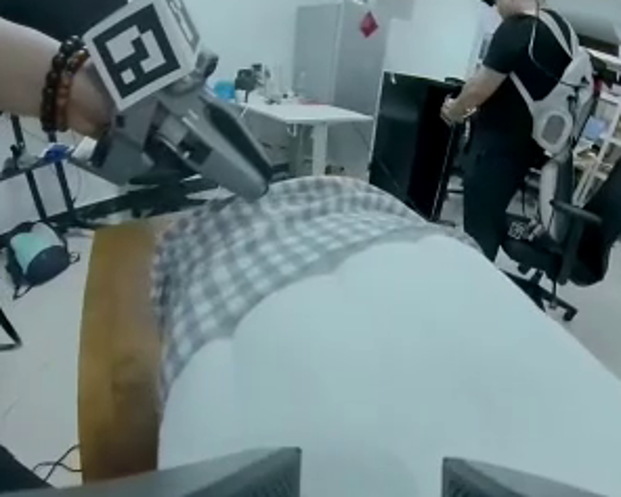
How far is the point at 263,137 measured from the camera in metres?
2.56

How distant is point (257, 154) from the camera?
0.33 metres

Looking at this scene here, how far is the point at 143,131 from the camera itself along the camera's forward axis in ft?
0.78

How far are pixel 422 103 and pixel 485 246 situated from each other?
2.761ft

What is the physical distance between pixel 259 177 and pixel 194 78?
95 mm

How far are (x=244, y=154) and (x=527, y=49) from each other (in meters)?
1.15

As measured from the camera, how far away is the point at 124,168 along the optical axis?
266 millimetres

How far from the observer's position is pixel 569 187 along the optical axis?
113.6 centimetres

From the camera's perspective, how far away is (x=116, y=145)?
0.25 metres

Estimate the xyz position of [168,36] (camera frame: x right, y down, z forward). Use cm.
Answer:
(-9.7, -14.0, 19.6)

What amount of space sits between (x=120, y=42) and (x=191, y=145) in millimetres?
89

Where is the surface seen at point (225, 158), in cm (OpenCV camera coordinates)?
(-6.7, -7.0, 25.4)

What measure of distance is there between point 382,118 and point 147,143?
183.9cm

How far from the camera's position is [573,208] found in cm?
103.2

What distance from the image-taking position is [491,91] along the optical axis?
103.2cm

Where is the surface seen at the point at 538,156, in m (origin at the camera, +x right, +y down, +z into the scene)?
(0.926, -0.421, 1.130)

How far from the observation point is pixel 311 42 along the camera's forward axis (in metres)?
2.14
